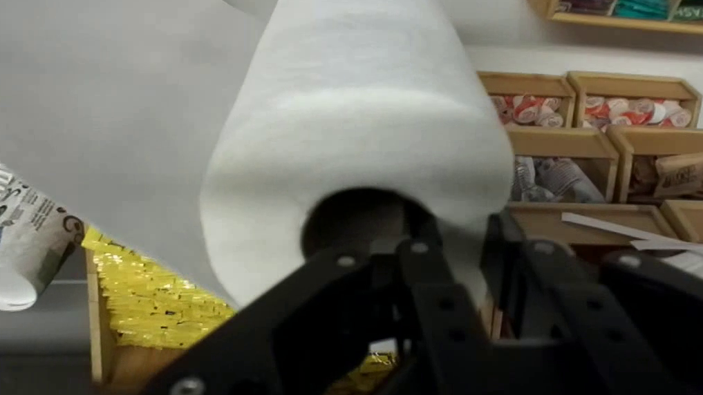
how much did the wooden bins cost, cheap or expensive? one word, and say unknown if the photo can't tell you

unknown

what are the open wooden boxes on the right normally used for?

they're normally used for storing and sorting small items.

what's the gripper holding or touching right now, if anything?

it's holding a big white paper roll by its end.

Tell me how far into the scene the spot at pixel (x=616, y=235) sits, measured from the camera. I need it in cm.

42.1

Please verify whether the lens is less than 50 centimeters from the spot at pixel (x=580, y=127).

no

